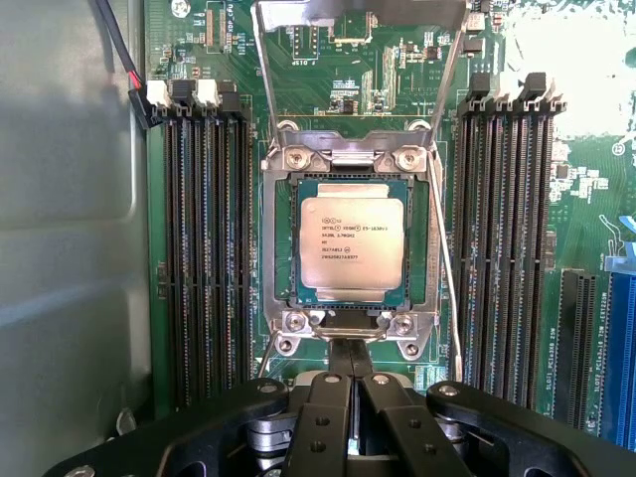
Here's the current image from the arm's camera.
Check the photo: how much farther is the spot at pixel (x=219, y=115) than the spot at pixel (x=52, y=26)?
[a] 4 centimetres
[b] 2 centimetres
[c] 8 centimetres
a
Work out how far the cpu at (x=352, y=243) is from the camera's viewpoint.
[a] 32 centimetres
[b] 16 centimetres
b
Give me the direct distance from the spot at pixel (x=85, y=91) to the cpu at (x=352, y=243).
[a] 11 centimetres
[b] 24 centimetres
a
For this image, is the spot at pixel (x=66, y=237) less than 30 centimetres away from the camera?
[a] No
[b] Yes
b
